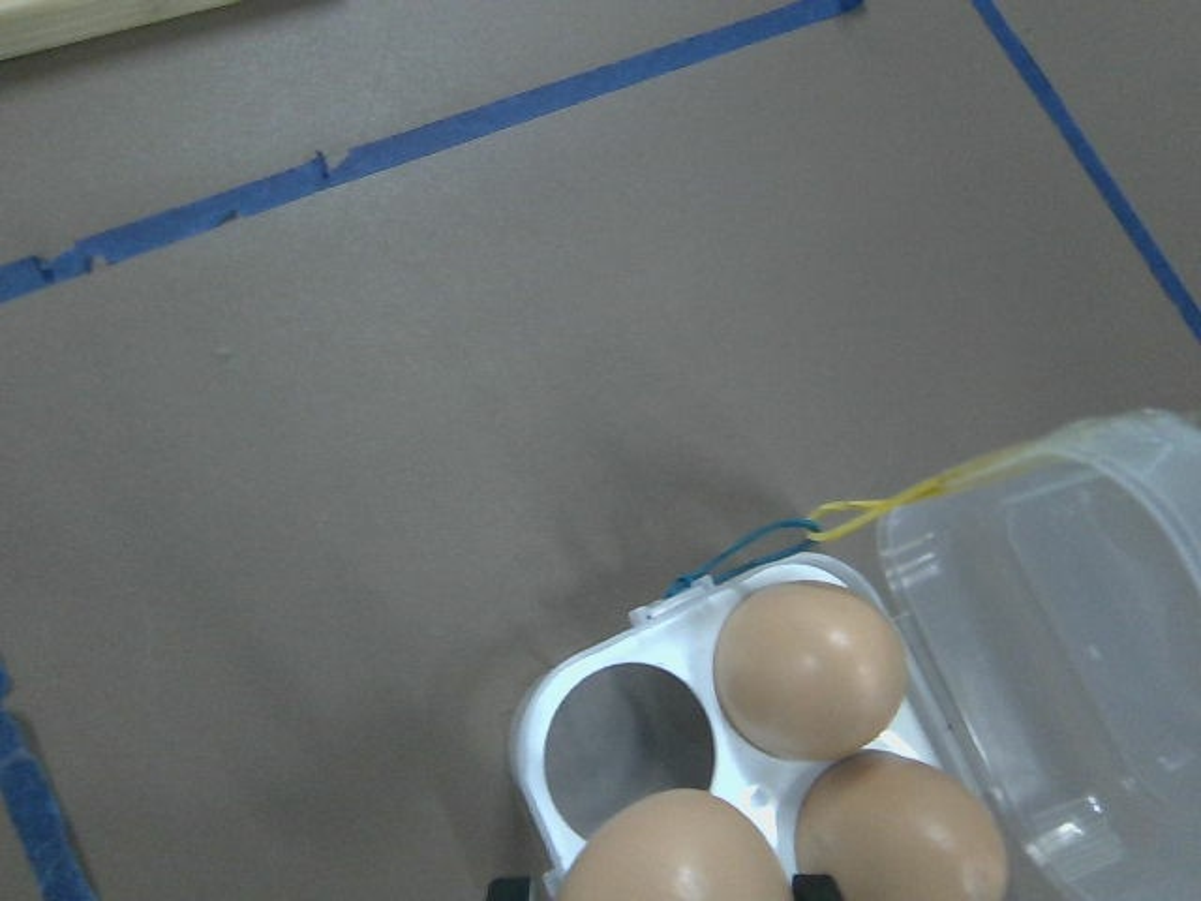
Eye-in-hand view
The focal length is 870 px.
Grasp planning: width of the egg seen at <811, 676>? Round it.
2 inches.

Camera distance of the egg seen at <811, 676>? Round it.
8 inches.

